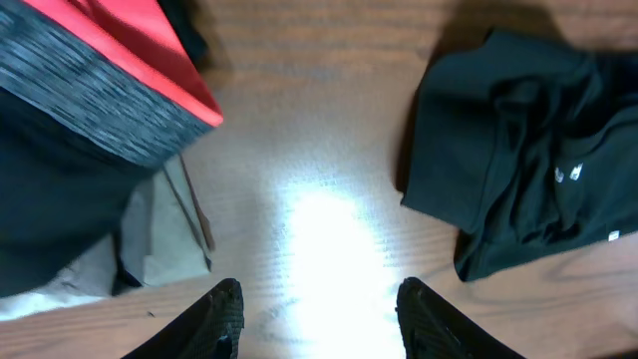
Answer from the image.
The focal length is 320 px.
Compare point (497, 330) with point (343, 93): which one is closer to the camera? point (343, 93)
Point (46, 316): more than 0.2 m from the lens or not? Yes.
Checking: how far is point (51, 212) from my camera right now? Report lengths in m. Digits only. 0.151
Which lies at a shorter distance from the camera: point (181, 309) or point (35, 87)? point (35, 87)
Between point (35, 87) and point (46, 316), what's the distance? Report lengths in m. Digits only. 0.238
